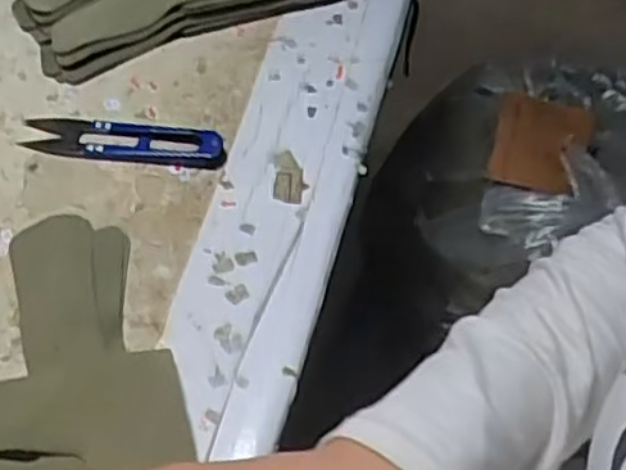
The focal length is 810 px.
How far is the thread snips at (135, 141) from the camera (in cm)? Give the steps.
Edges: (21, 142), (225, 159)
Actual size: about 10.4 cm
Size in the image = sqrt((225 - 21)^2 + (159 - 142)^2) = 205 px
Depth = focal length * actual size / size in the image = 810 * 10.4 / 205 = 41.1 cm
